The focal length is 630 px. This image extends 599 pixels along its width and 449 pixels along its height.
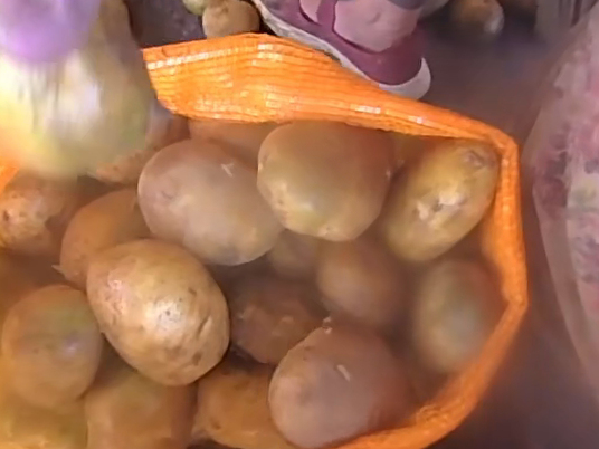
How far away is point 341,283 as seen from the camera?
1.135ft

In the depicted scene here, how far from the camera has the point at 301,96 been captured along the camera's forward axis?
1.072 feet

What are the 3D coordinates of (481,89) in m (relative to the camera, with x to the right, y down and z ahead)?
(0.225, -0.167, 0.778)

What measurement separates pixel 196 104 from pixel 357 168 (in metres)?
0.097

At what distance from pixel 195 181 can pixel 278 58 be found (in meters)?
0.078

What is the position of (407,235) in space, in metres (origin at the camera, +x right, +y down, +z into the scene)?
(0.060, 0.006, 0.351)

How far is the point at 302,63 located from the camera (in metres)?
0.330

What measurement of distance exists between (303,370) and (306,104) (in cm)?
13.3

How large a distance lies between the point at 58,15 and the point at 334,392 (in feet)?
0.668

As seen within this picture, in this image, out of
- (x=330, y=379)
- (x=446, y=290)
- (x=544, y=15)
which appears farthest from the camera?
(x=544, y=15)

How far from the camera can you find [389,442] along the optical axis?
29.8cm

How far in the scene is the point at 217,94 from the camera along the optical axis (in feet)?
1.119

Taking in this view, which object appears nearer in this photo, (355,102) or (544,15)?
(355,102)

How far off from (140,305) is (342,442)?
4.57 inches

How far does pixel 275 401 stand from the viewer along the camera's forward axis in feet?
0.999

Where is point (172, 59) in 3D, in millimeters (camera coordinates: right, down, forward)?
(-63, -82, 316)

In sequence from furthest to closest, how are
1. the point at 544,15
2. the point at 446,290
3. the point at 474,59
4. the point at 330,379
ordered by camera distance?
1. the point at 474,59
2. the point at 544,15
3. the point at 446,290
4. the point at 330,379

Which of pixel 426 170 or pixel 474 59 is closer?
pixel 426 170

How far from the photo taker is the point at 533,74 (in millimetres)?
767

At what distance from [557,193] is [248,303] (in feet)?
0.587

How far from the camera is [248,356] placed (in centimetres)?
35.7

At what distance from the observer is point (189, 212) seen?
329mm

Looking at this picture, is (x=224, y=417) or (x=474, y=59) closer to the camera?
(x=224, y=417)
